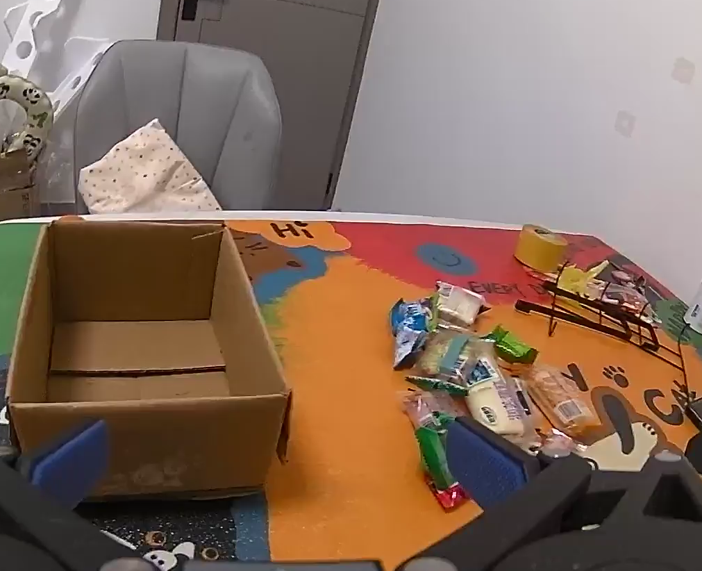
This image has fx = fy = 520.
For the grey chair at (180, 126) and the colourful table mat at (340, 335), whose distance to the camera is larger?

the grey chair

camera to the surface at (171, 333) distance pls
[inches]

17.4 inches

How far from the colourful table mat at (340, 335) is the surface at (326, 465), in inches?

6.6 inches

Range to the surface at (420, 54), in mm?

1754 millimetres

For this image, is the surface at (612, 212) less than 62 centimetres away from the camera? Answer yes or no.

no

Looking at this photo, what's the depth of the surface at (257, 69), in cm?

113.3 centimetres

